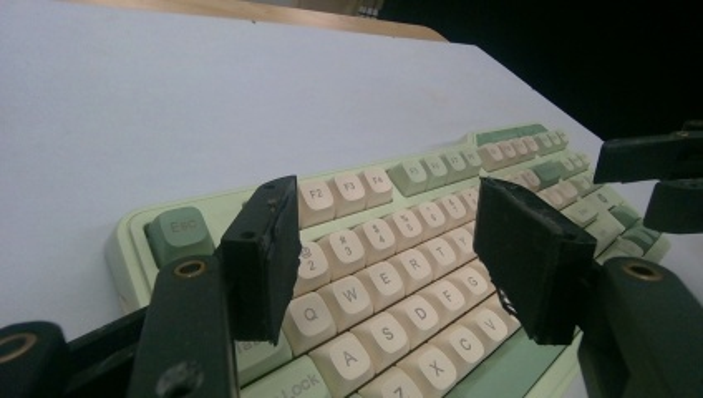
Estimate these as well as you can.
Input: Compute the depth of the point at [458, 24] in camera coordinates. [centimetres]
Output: Roughly 120.3 centimetres.
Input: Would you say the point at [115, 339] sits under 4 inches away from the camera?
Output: yep
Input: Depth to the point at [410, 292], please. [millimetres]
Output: The point at [410, 292] sits about 155 millimetres away.
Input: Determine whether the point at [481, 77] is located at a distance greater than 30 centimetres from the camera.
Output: yep
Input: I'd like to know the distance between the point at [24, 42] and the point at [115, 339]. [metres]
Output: approx 0.252 metres
